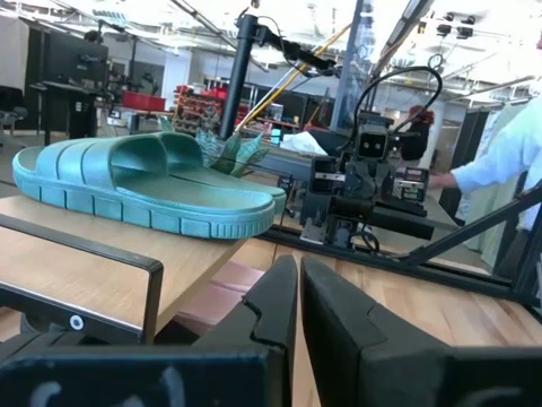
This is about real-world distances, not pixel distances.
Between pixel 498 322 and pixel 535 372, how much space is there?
64.9cm

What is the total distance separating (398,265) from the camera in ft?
2.298

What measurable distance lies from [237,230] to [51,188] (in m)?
0.176

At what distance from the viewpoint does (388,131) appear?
61.0 cm

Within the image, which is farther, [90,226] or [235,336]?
[90,226]

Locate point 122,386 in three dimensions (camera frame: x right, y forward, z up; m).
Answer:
(-0.014, 0.035, -0.018)

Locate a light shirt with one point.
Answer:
[533,136]

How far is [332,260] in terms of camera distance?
2.288 feet

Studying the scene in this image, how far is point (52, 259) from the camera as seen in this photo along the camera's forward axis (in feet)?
0.729

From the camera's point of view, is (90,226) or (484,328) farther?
(484,328)

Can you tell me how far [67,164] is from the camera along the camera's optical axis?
32.4 centimetres

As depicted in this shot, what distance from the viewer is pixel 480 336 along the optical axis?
20.26 inches

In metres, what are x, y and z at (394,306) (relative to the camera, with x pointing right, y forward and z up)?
(0.187, 0.554, -0.157)

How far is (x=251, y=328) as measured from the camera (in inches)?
2.47

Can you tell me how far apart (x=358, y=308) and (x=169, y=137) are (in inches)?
15.76

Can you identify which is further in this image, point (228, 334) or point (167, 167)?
point (167, 167)

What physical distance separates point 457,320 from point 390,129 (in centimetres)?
32.1

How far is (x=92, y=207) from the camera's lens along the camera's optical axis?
0.327 metres
